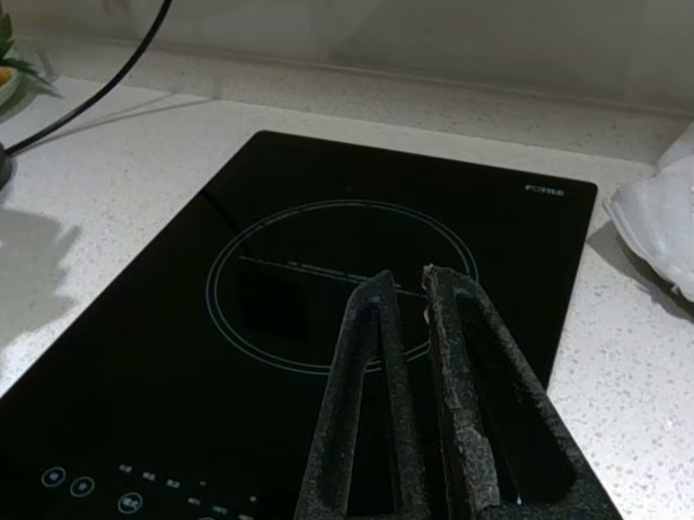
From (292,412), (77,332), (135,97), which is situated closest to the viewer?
(292,412)

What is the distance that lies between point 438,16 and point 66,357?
41.4cm

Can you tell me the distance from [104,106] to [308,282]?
378 millimetres

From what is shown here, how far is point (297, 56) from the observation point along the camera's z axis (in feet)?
2.365

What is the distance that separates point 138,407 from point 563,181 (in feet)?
1.240

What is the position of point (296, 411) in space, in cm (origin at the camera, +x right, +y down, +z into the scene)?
(-3.0, 9.0, 42.6)

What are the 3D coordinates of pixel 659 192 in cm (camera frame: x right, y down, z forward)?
(22.3, -4.8, 51.6)

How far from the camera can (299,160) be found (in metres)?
0.651

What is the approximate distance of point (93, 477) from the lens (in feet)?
1.306

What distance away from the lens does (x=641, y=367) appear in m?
0.443

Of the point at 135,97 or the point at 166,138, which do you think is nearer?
the point at 166,138

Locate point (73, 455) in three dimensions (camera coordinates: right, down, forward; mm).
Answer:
(-156, 112, 411)

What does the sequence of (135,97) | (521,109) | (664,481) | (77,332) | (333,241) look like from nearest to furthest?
1. (664,481)
2. (77,332)
3. (333,241)
4. (521,109)
5. (135,97)

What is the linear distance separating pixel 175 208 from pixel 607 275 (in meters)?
0.346

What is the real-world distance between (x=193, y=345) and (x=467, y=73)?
0.357 metres

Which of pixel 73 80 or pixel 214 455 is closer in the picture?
pixel 214 455

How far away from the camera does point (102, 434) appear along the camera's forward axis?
1.382ft

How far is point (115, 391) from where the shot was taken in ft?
1.471

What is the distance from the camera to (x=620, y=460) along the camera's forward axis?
1.276 feet

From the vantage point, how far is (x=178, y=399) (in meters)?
0.440

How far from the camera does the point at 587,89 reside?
0.627 metres

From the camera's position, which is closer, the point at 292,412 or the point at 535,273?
the point at 292,412

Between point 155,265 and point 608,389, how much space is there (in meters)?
0.331
